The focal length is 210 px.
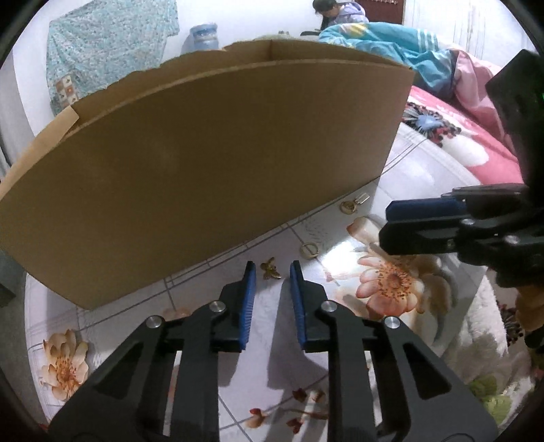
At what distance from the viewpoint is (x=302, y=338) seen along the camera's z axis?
0.224 feet

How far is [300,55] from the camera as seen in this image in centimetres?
19.8

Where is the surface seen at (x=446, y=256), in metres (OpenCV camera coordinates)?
(0.148, 0.034, 0.131)

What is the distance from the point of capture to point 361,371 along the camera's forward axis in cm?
4.6

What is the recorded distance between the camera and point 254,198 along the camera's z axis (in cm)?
11.7

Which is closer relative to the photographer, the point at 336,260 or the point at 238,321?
the point at 238,321

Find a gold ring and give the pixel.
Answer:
[309,249]

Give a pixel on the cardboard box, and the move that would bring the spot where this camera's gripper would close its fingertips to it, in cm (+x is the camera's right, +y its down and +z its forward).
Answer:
[204, 163], offset (-2.9, -5.7, -4.8)

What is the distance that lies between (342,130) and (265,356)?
0.456ft

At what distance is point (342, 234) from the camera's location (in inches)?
5.93

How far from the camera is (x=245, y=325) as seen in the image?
77 mm

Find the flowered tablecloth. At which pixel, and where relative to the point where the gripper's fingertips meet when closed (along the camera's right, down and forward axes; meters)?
(391, 286), offset (0.082, 0.014, -0.009)

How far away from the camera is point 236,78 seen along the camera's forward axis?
6.1 cm

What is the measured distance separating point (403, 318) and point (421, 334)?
0.80 inches

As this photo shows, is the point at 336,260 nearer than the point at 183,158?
No

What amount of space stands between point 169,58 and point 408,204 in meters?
2.20

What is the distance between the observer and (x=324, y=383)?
87 mm

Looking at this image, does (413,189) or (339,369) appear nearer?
(339,369)

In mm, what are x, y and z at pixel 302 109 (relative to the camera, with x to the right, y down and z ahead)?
(13, -49, 86)

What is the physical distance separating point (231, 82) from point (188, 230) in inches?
3.06

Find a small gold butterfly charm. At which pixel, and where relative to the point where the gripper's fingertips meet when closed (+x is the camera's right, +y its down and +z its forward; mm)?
[271, 269], offset (-1, 0, 4)
